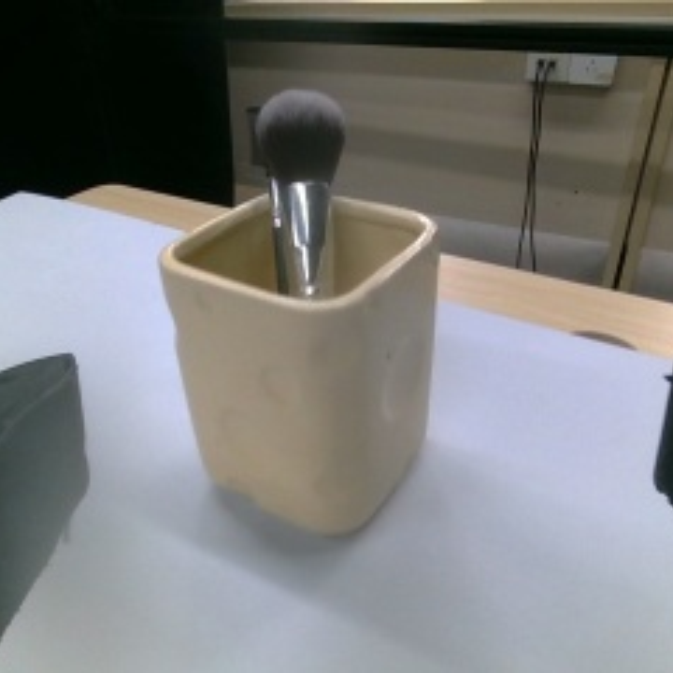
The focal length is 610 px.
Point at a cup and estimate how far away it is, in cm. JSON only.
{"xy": [307, 371], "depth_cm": 19.0}
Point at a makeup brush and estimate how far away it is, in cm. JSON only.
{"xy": [301, 121], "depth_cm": 23.1}
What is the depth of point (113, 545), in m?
0.242
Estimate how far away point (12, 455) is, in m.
0.071
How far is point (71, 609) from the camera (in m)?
0.220
